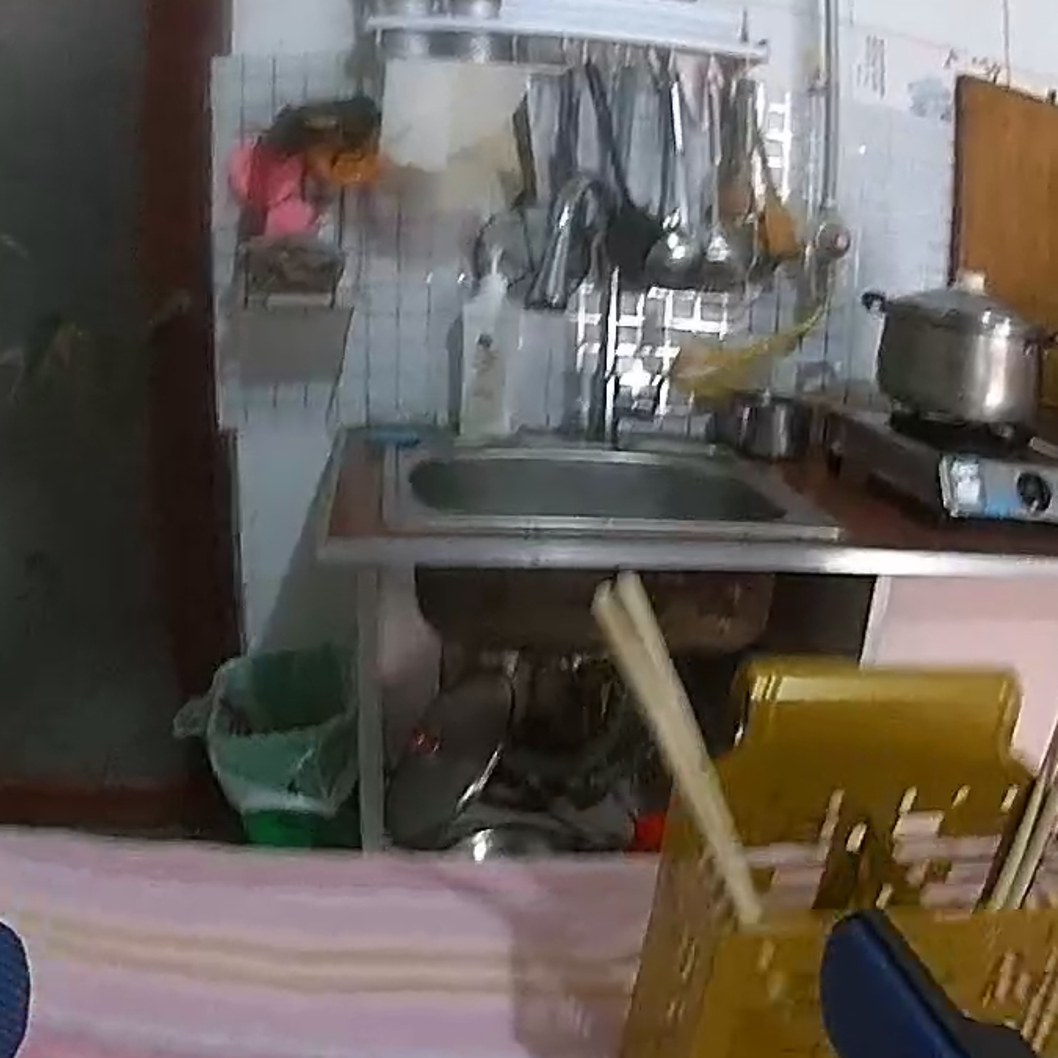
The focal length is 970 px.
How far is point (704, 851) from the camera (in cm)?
27.2
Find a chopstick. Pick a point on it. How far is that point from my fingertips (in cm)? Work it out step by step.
Where the fingertips would meet: at (416, 906), depth ≈ 13.1 cm
Chopstick: at (632, 635), depth ≈ 28.0 cm
Forward = object depth − fingertip depth = 28.0 − 13.1 = 14.9 cm
Right of the fingertips ≈ 6.3 cm
Down from the fingertips ≈ -4.0 cm
Distance = √(forward² + right² + down²) = √(14.9² + 6.3² + (-4.0)²) = 16.7 cm
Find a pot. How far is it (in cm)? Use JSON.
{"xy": [963, 359], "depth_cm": 106.7}
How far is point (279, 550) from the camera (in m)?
1.562
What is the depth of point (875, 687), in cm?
29.4
